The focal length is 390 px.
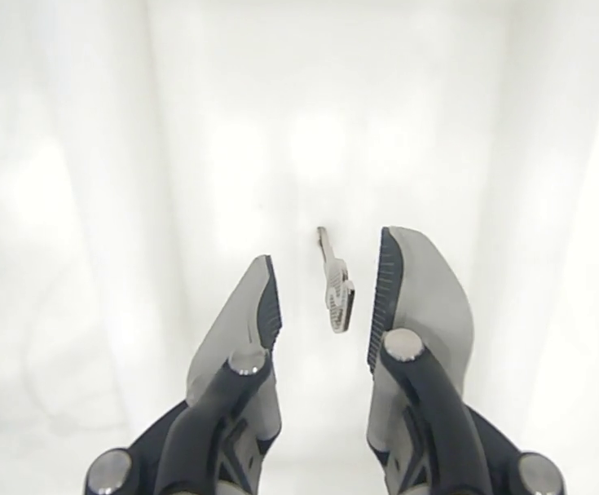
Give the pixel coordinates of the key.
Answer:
[333,283]

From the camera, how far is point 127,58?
5.58 inches

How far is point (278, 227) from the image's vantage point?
15.8 cm

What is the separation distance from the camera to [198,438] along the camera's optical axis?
2.78 inches

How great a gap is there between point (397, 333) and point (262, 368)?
0.032 m

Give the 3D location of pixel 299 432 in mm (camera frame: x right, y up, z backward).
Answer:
(1, -94, -196)

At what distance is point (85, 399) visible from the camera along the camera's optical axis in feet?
0.635

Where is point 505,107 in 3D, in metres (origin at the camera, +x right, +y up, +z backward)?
(0.075, 0.051, -0.139)

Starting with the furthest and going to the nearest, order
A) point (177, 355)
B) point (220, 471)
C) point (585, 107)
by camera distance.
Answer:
point (177, 355) → point (585, 107) → point (220, 471)

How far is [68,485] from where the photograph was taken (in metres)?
0.215

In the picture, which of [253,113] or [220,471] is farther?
[253,113]

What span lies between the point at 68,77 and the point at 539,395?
0.803 feet

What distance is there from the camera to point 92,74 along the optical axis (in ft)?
0.471

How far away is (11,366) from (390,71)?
21.8 centimetres

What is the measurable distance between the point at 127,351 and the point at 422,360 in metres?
0.147

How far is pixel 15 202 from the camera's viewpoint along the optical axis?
0.160 m

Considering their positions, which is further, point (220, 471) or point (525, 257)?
point (525, 257)

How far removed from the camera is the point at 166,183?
15.6 cm
